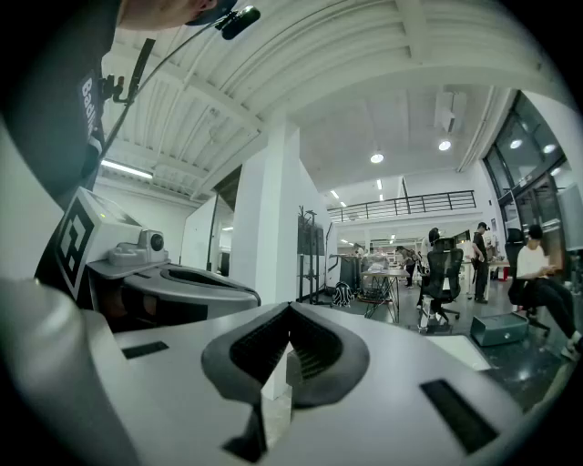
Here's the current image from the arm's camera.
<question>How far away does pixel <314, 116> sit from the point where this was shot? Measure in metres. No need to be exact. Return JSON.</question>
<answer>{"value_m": 1.2}</answer>
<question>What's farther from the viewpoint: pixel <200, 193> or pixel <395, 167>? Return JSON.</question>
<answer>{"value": "pixel <395, 167>"}</answer>
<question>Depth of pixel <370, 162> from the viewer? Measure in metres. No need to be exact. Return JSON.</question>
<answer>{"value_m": 5.4}</answer>
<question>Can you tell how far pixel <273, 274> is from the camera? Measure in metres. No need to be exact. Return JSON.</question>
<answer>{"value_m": 0.9}</answer>
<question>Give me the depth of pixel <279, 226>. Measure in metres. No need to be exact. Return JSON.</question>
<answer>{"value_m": 0.9}</answer>
